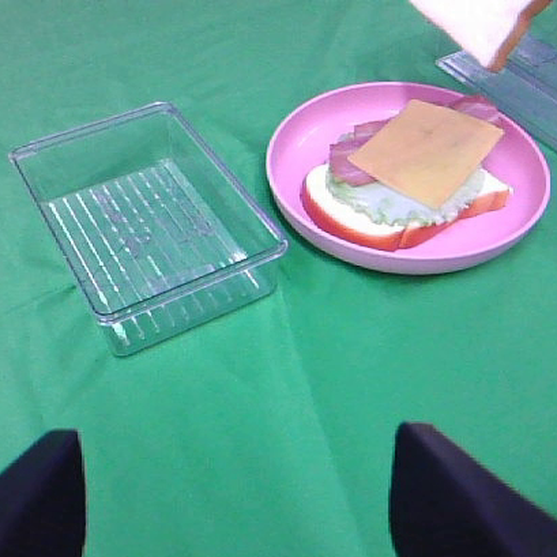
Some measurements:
the bread slice near (338, 217) left/right from fingers: Right 8.1 centimetres
forward TCP travel left to the bread slice near (338, 217): 37.5 centimetres
